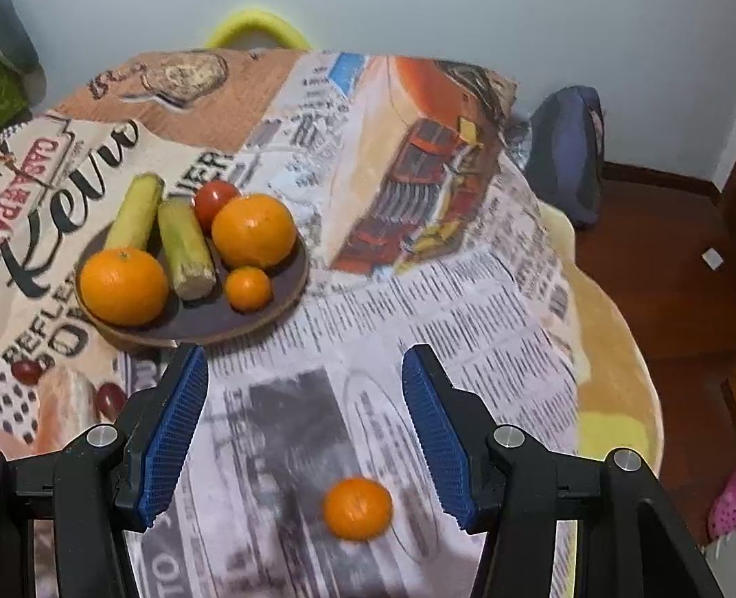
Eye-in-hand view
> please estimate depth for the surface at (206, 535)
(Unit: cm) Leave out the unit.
20.3
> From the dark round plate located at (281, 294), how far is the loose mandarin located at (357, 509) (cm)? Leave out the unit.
16.7
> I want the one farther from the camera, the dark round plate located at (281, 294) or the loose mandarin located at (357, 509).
dark round plate
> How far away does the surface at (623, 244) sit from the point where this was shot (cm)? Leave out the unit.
132.1
